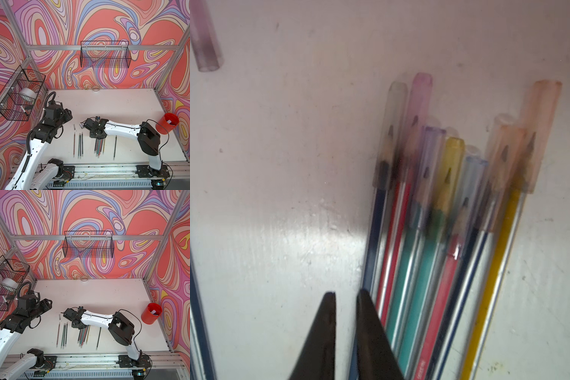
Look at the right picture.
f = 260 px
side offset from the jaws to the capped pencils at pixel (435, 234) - right by 4.4 cm
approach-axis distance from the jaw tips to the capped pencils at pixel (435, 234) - 4.0 cm
